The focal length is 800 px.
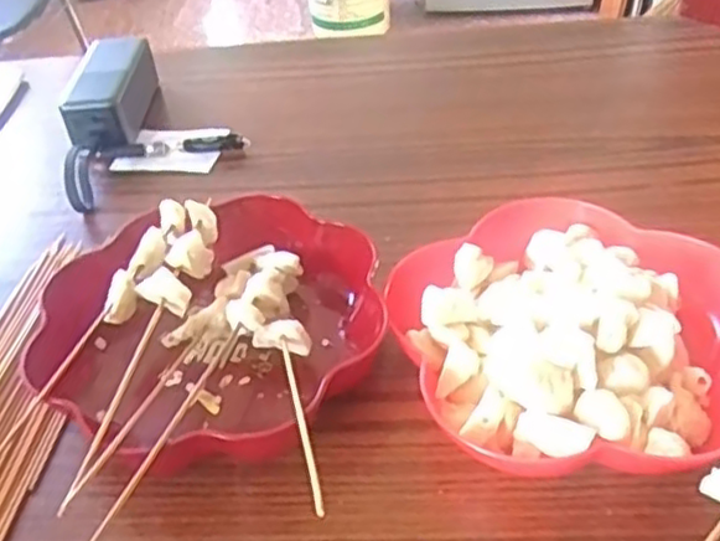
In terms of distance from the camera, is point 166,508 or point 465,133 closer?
point 166,508

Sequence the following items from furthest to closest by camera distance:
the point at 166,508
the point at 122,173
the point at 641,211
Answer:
the point at 122,173 > the point at 641,211 > the point at 166,508

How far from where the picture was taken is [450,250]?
1.664ft

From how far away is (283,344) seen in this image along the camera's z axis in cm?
46.3

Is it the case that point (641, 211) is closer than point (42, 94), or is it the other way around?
point (641, 211)

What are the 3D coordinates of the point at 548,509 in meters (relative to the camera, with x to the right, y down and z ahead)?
(0.094, 0.120, 0.402)

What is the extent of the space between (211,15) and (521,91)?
6.955ft

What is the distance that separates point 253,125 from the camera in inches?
28.41

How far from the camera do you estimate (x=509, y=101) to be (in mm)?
717

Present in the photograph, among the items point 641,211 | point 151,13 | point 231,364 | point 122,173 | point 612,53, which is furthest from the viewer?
point 151,13

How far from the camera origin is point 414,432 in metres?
0.45

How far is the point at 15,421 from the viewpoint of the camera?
462 millimetres

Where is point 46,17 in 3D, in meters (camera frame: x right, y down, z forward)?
(-0.735, -0.592, 1.861)

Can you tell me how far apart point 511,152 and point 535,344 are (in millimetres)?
270

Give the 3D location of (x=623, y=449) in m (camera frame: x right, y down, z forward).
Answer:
(0.128, 0.087, 0.389)

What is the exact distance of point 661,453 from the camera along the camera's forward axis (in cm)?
39.0

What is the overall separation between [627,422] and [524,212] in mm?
172

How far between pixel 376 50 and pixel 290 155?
0.669 feet

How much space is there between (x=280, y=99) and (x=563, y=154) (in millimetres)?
275

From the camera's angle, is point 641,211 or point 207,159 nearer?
point 641,211

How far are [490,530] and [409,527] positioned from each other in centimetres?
4.0

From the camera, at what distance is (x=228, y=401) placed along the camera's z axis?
46.7cm

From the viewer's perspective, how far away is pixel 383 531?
401mm
